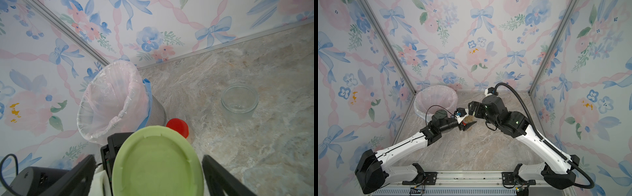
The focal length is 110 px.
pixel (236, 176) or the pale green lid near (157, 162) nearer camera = pale green lid near (157, 162)
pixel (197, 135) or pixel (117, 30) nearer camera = pixel (197, 135)
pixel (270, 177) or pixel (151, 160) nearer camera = pixel (151, 160)
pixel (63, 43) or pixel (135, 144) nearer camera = pixel (135, 144)
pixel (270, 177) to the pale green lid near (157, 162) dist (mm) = 402
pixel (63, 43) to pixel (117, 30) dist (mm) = 327
